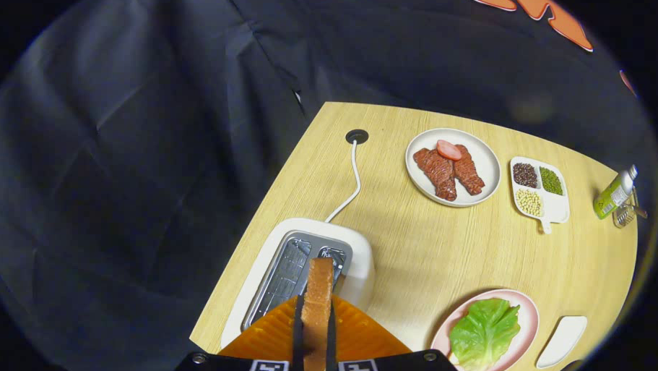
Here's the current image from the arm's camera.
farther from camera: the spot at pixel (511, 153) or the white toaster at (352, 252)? The spot at pixel (511, 153) is further.
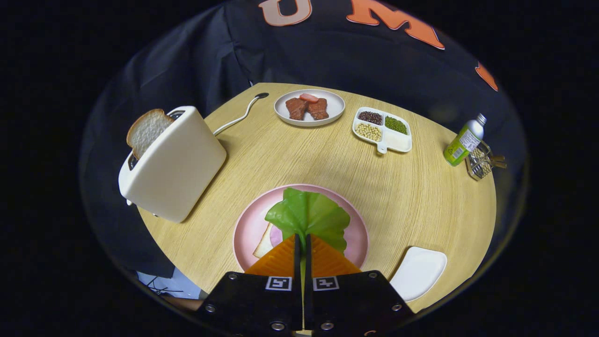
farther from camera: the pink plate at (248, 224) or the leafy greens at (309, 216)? The pink plate is further.
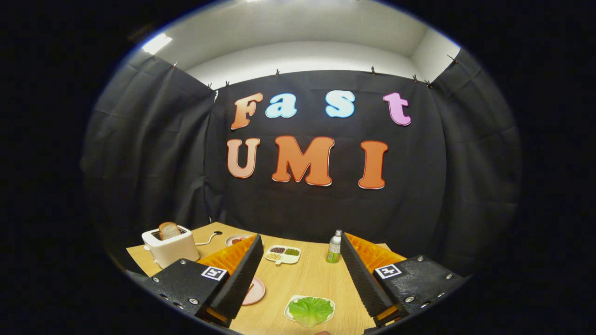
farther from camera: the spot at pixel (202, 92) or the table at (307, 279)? The spot at pixel (202, 92) is further.
